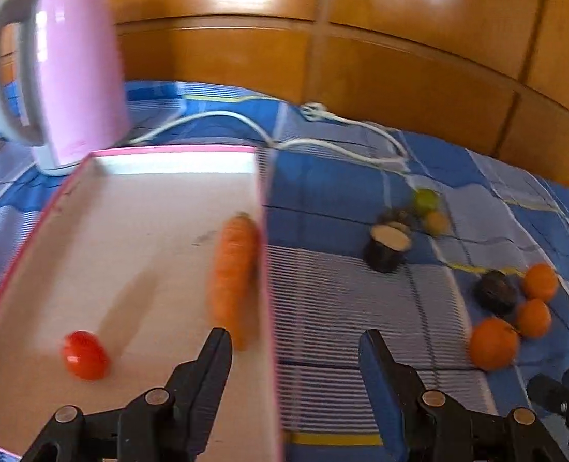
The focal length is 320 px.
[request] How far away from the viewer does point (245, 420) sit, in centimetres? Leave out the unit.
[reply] 14.2
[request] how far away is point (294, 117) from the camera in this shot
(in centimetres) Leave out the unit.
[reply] 45.0
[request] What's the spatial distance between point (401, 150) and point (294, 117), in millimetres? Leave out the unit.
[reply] 163
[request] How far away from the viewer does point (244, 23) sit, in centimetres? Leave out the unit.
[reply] 40.8
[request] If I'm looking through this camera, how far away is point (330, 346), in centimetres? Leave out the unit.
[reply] 18.6
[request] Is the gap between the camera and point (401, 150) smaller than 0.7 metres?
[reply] yes
